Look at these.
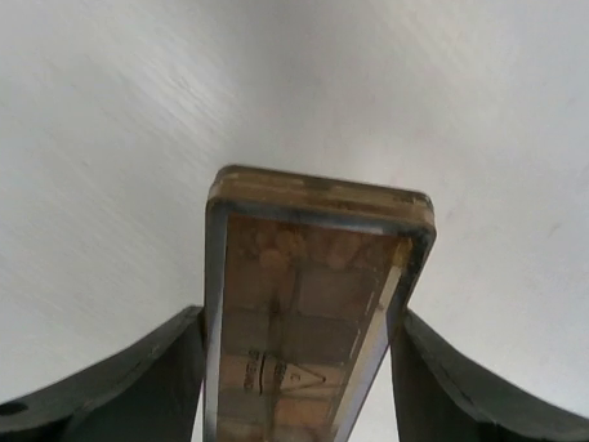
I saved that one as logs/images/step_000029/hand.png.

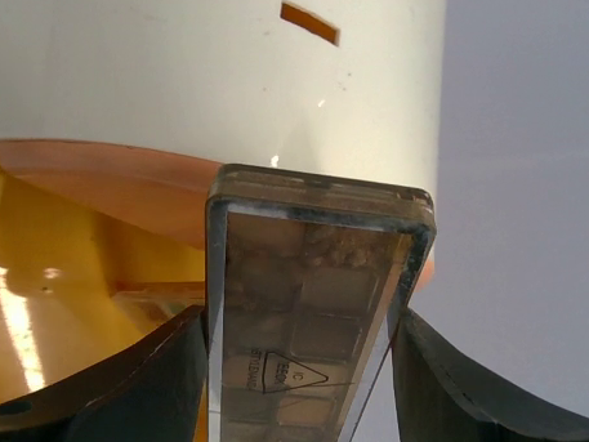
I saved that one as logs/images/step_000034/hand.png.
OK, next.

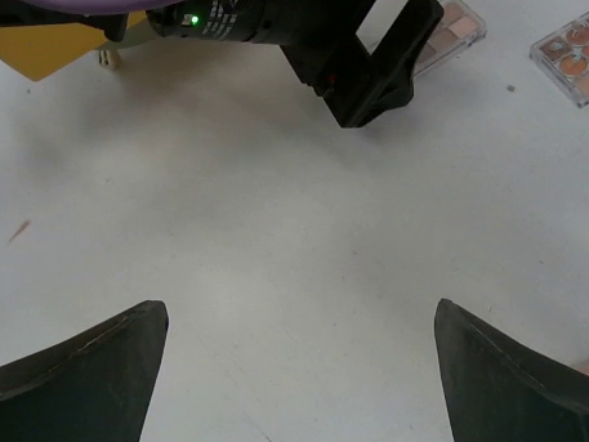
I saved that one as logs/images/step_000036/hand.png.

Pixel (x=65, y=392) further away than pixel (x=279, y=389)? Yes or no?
no
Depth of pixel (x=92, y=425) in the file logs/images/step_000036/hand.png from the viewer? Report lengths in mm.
103
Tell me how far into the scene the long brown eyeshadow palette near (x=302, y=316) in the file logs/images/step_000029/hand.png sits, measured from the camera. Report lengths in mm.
133
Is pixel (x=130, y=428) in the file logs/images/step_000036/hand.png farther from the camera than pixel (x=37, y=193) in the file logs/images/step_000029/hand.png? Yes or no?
no
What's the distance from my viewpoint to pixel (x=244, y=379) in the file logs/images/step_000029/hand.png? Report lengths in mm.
151
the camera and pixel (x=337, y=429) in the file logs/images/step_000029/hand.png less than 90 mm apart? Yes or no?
no
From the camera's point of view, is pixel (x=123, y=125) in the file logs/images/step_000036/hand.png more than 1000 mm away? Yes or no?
no
